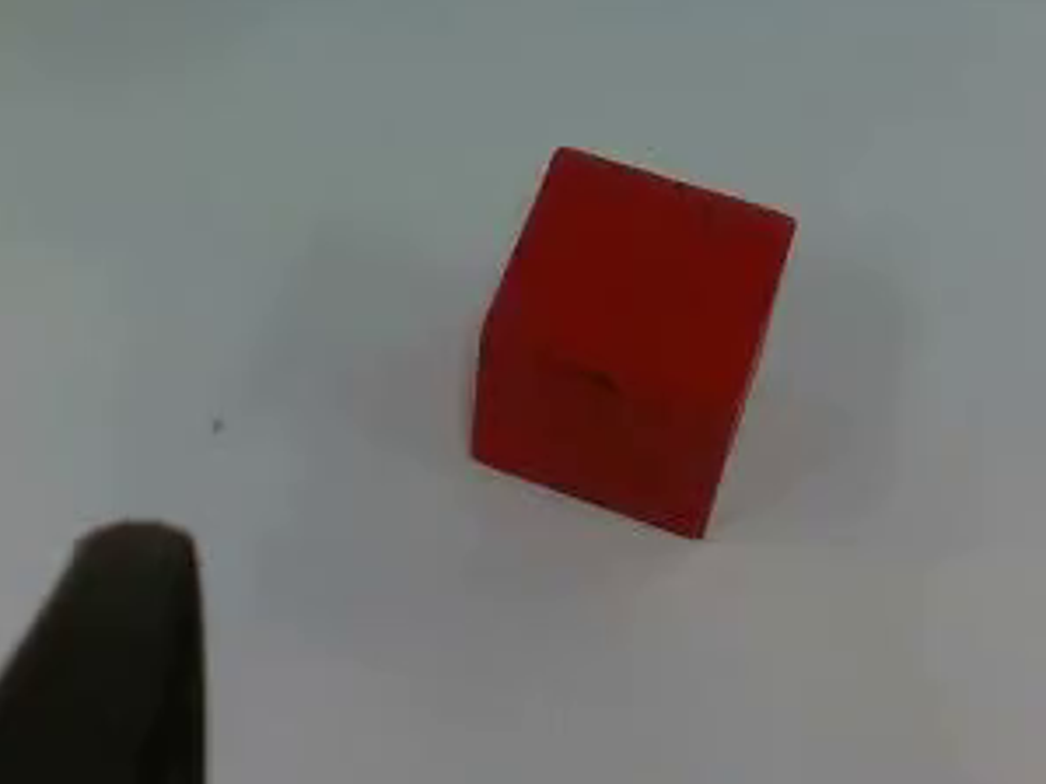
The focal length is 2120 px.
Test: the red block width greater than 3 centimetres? Yes.
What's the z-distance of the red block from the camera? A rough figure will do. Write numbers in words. Forty centimetres.
